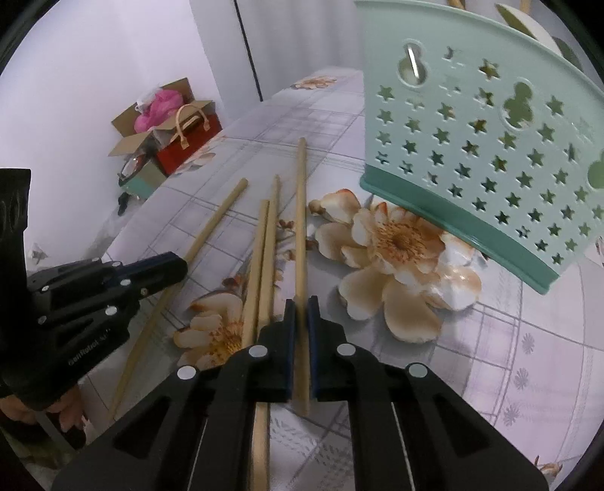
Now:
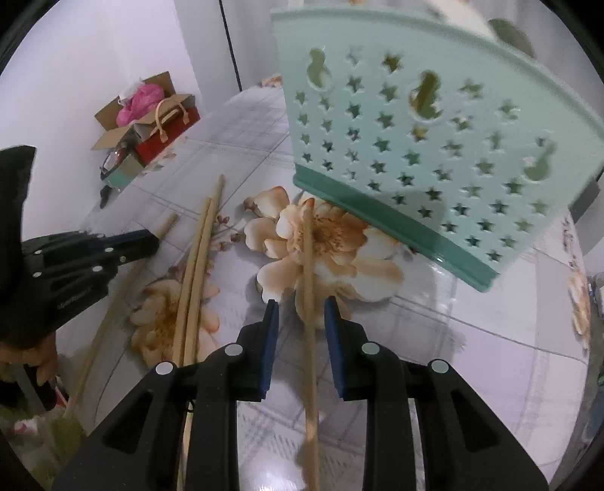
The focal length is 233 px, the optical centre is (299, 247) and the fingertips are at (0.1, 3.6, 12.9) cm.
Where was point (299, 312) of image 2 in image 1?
[390, 326]
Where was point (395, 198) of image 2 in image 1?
[475, 203]
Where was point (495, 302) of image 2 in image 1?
[551, 304]
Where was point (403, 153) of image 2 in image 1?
[491, 158]
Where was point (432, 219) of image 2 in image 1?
[508, 225]
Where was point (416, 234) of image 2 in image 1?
[490, 240]
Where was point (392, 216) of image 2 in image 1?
[469, 221]
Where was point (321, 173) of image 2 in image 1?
[398, 175]
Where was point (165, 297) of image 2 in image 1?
[220, 315]
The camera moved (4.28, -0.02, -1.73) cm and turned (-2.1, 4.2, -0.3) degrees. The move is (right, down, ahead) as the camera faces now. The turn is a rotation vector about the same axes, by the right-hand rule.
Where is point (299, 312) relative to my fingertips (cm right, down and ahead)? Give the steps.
Match in image 1: (390, 326)
Lens distortion: too large to triangulate
Depth ≈ 14.2 cm
Right of the camera = (x − centre x) × depth ÷ focal length = (299 − 299) × 14.2 ÷ 233 = 0.0 cm
Down from the camera = (y − centre y) × depth ÷ focal length = (312 − 247) × 14.2 ÷ 233 = 4.0 cm
From the fingertips = (right, down, depth) − fingertips = (0.0, 4.0, 14.2) − (0.1, 3.6, 12.9) = (-0.1, 0.4, 1.3) cm
Is that point where the fingertips would close? maybe
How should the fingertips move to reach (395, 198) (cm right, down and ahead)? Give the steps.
Match in image 1: (475, 203)
Lens distortion: too large to triangulate
Depth ≈ 14.1 cm
Right of the camera ≈ 6.3 cm
Down from the camera ≈ -3.2 cm
From the fingertips = (right, down, depth) − fingertips = (6.3, -3.2, 14.1) − (0.1, 3.6, 12.9) = (6.2, -6.8, 1.2) cm
Is that point where the fingertips would close? no
